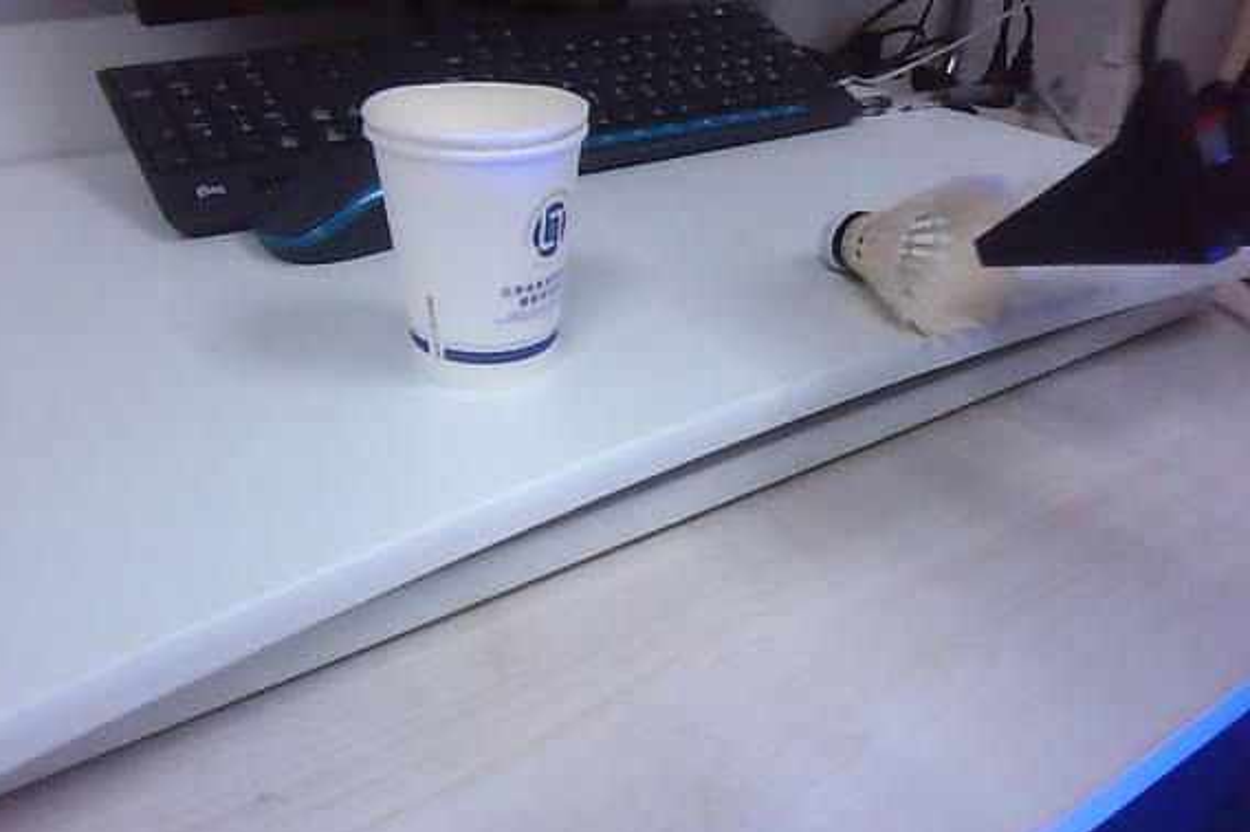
- The cup — how wide is it in reality?
a) 1.6 cm
b) 3.1 cm
c) 11.7 cm
d) 6.0 cm
- d
- Need depth of the cup from the camera.
a) 18.1 cm
b) 55.4 cm
c) 10.3 cm
d) 31.6 cm
- d
- Distance between the blue mouse seen at (329, 214) and the cup seen at (483, 232) please
a) 23.0 cm
b) 6.4 cm
c) 9.8 cm
d) 15.0 cm
- d
- At what distance from the camera does the blue mouse appear?
a) 95.2 cm
b) 43.7 cm
- b
